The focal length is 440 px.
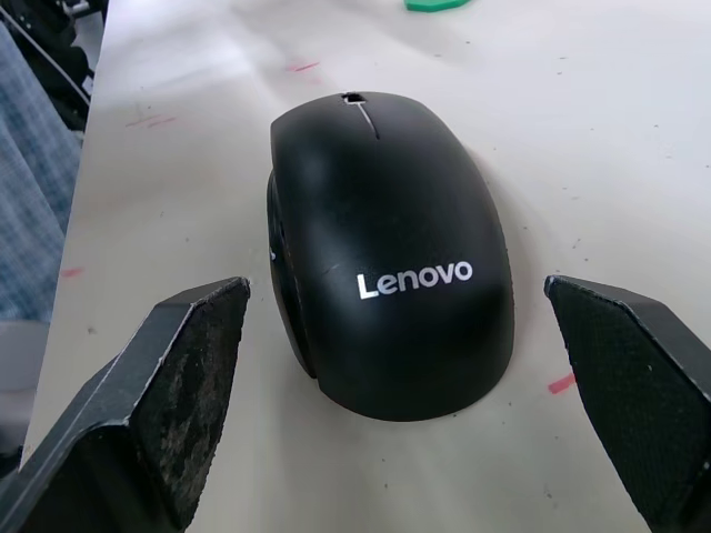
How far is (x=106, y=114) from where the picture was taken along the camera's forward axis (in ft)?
0.861

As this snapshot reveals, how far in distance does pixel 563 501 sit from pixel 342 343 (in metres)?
0.057

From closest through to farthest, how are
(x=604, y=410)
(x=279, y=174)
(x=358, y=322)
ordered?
1. (x=604, y=410)
2. (x=358, y=322)
3. (x=279, y=174)

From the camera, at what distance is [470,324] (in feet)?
0.342

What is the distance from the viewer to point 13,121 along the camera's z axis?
0.651 metres

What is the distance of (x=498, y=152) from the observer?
0.573ft

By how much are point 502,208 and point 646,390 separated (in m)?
0.094

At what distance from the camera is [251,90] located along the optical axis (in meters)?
0.253

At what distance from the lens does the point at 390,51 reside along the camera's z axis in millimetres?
261

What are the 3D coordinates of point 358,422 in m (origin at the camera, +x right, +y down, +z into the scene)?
(0.000, 0.041, 0.110)

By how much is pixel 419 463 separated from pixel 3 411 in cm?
31.9

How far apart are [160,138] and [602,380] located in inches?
9.00

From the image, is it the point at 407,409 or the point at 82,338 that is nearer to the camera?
the point at 407,409

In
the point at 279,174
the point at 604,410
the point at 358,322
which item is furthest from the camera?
the point at 279,174

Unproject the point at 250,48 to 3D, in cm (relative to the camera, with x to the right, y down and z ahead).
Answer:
(-7.5, -14.9, 30.3)

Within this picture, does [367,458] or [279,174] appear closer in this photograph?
[367,458]

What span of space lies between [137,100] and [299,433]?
0.250m

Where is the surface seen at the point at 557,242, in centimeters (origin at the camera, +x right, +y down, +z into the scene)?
(6.3, -0.6, 13.8)

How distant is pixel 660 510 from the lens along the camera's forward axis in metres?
0.065

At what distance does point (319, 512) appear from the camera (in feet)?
0.314

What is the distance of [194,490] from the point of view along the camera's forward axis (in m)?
0.068

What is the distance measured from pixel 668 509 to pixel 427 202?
7.6cm

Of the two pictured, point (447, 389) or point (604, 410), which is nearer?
point (604, 410)
